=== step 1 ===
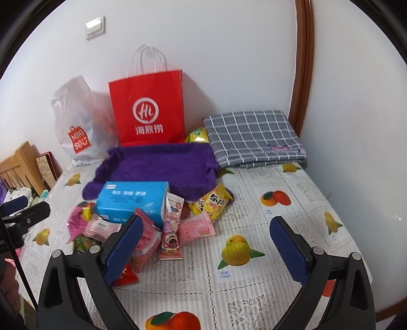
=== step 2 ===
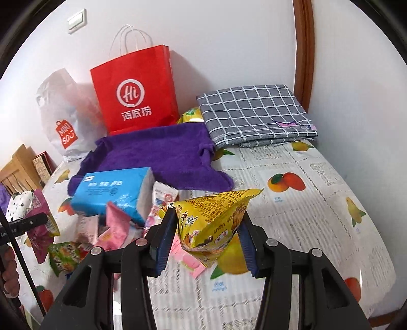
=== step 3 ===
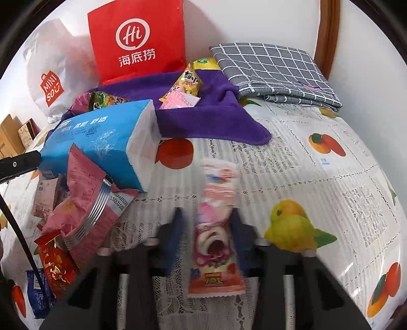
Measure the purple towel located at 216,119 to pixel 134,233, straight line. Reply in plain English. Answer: Best guess: 148 mm.
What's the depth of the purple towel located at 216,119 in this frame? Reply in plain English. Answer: 176 mm, roughly.
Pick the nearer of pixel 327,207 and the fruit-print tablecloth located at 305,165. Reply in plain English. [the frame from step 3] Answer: Pixel 327,207 is nearer the lens.
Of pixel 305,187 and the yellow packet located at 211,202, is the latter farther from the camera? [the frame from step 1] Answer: no
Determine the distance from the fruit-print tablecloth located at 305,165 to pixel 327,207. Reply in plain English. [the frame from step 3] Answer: 59 mm or so.
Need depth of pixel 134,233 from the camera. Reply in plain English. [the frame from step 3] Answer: 115 mm.
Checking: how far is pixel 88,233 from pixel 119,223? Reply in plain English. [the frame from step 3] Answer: Approximately 41 mm.
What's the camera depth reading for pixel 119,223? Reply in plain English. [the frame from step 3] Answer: About 121 mm from the camera.
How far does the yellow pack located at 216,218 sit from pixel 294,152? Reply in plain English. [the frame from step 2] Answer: Around 348 mm.
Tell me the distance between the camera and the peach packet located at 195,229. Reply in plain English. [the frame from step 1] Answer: The peach packet located at 195,229 sits about 268 mm away.
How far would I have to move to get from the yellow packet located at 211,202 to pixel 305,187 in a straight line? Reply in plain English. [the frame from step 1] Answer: Roughly 280 mm.
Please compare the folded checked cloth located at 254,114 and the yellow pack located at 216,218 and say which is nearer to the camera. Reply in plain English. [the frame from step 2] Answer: The yellow pack, by the look of it.
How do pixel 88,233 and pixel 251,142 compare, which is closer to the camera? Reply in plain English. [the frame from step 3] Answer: I'd say pixel 88,233.
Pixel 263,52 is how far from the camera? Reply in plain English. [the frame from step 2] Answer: Looks like 395 mm.
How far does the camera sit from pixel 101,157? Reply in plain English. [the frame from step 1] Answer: About 474 mm.
